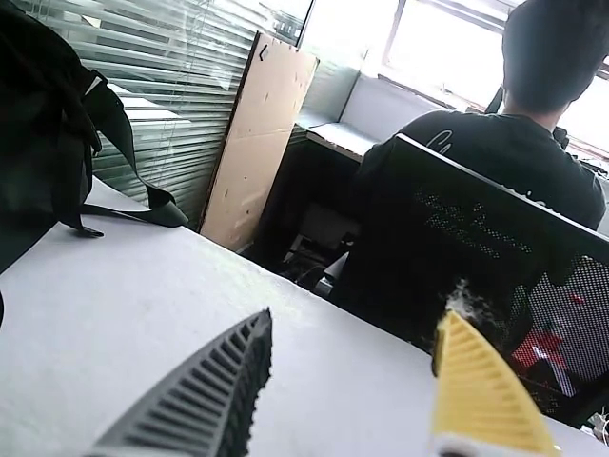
(1) Tell me how far it is between the surface at (560, 200) and the surface at (536, 88). Give it in m. Tell me briefly.
Solution: Roughly 0.221 m in a straight line.
(2) How far does the surface at (465, 16) lie from the point of view of this shot? Give it in m. Tell me briefly.
Solution: About 2.084 m.
(3) I need the actual distance from the surface at (159, 357) to the surface at (147, 305), not the on-screen one. Give it in m. Tell me briefly.
Solution: Just about 0.068 m.
(4) Who is nearer to the camera, the surface at (536, 88) or the surface at (159, 357)? Answer in a sentence.
Solution: That would be the surface at (159, 357).
(5) What depth does the camera see the surface at (223, 196) at? Give it in m. Answer in a sentence.
Solution: I'd estimate 1.156 m.
(6) Please report the distance between the lens and the surface at (169, 332). Give it in m. Tell me briefly.
Solution: Roughly 0.389 m from the viewpoint.
